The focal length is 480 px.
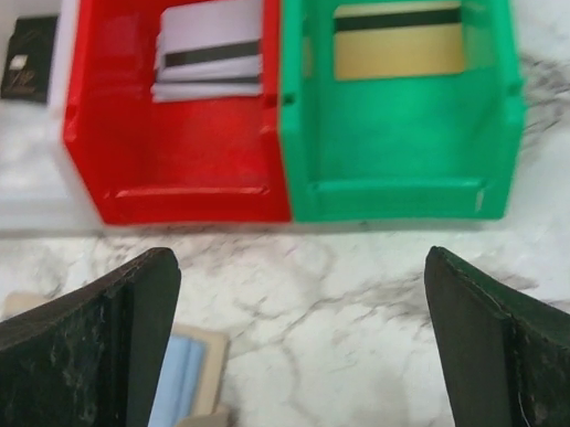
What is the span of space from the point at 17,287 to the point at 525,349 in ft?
1.157

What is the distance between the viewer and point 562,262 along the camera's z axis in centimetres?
27.8

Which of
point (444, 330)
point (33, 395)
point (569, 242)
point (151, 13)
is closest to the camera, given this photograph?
point (33, 395)

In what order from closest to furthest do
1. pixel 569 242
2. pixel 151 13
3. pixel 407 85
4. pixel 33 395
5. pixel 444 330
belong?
pixel 33 395 → pixel 444 330 → pixel 569 242 → pixel 407 85 → pixel 151 13

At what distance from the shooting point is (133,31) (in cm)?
31.7

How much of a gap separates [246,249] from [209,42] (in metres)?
0.148

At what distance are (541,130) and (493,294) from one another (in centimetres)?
23.9

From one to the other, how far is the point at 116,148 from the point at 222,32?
0.111 metres

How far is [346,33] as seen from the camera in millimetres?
325

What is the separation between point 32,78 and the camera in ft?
1.184

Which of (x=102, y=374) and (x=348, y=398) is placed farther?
(x=348, y=398)

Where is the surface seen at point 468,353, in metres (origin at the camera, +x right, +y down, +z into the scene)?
(0.041, 0.031, 0.104)

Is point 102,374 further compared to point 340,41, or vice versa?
point 340,41

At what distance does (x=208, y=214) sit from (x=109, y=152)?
7.1 centimetres

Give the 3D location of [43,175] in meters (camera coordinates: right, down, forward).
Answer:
(-0.173, -0.027, 0.353)

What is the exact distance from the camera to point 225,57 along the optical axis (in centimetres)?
33.3

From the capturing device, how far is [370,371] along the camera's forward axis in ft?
0.951

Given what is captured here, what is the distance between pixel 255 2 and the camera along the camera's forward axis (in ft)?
1.100

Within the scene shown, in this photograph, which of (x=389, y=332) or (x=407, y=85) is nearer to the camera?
(x=389, y=332)

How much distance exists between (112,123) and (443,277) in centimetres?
23.8

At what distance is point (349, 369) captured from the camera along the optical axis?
0.293m

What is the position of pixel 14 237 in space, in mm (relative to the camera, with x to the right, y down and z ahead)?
(-192, 17, 353)

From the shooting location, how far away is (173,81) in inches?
13.35
